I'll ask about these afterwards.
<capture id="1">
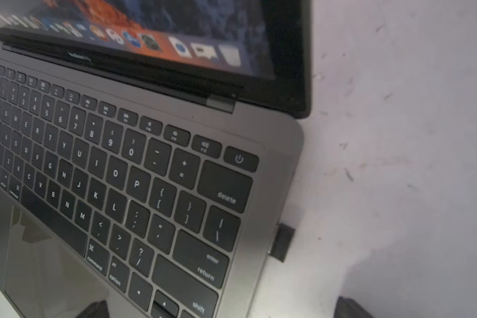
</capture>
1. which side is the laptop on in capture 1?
Left.
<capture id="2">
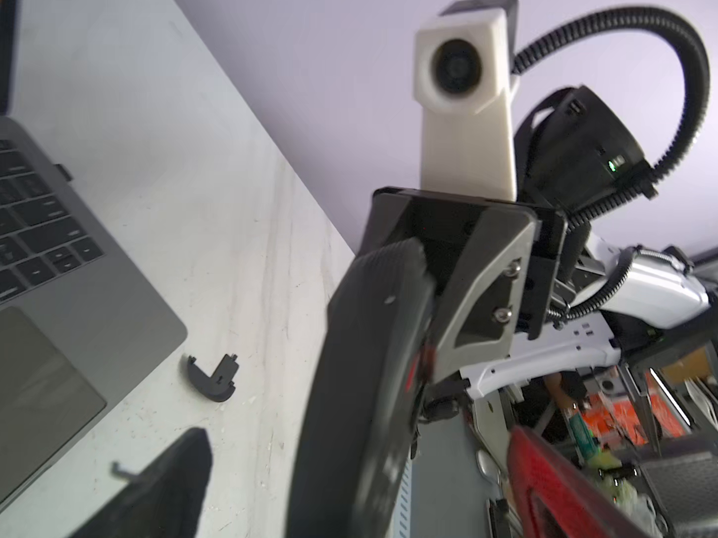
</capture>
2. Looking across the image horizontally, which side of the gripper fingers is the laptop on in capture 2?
Left.
